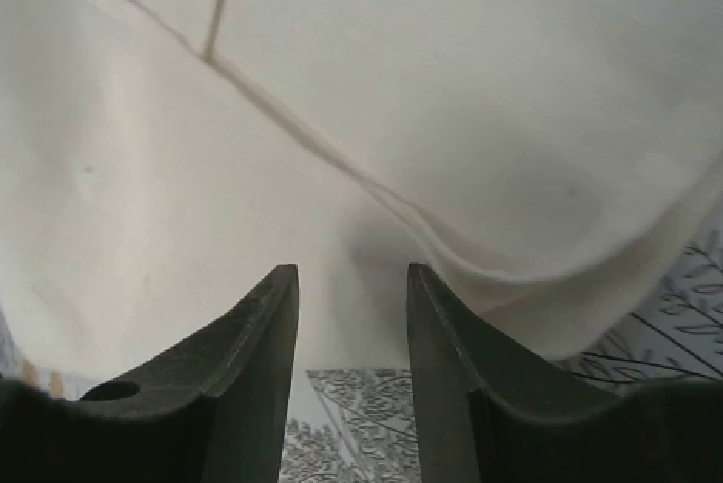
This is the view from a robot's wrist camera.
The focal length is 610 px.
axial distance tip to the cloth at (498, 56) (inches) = 1.1
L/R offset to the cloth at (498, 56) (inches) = right 1.3
